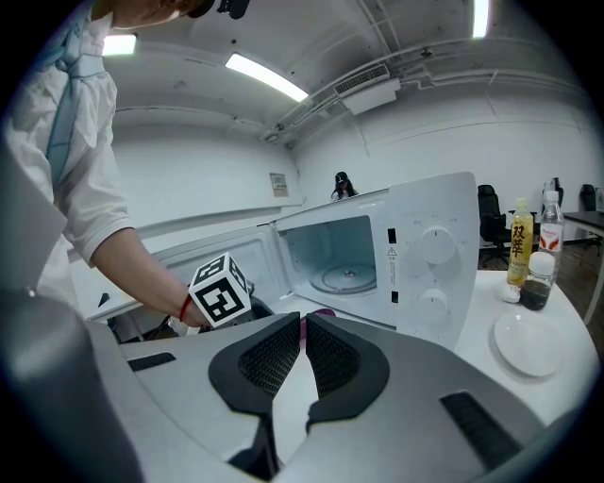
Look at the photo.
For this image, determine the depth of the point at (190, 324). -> 17 cm.
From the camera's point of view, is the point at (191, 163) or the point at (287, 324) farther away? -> The point at (191, 163).
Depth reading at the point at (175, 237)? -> 166 cm.
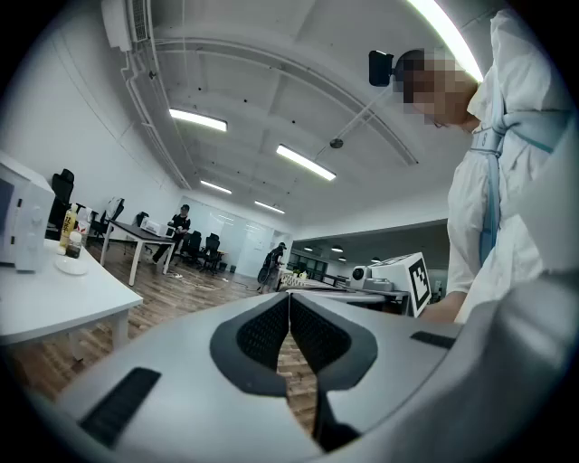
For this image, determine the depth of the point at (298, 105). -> 191 cm.
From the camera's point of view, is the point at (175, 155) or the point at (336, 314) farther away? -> The point at (175, 155).
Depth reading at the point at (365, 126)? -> 186 cm.
